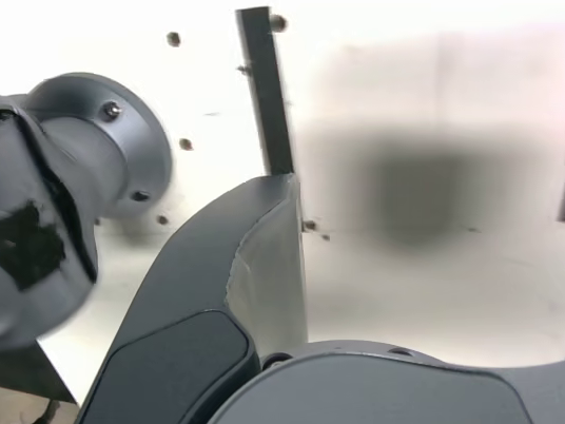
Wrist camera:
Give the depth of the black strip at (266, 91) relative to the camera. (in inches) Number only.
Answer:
10
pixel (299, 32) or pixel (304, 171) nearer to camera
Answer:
pixel (299, 32)
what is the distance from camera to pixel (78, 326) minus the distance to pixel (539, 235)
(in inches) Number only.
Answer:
6
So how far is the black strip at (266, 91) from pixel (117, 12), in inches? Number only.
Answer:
4
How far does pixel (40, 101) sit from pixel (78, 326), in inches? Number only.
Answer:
10
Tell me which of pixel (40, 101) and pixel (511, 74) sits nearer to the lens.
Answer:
pixel (511, 74)
